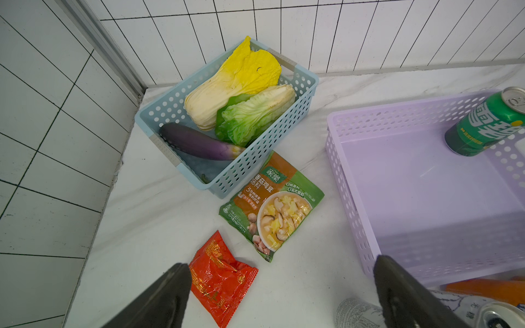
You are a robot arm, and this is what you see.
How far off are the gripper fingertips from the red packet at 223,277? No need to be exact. 0.22 m.
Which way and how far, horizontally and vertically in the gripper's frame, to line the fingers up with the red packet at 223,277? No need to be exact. Left: 0.07 m / down: 0.17 m.
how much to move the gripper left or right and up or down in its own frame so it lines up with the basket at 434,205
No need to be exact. Right: 0.29 m / down: 0.12 m.
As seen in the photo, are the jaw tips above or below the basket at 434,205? Below.
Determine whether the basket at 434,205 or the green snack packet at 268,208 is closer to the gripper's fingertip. The green snack packet.
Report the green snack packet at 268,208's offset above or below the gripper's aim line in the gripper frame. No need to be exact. Down: 0.12 m.
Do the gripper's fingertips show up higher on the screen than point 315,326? Yes.
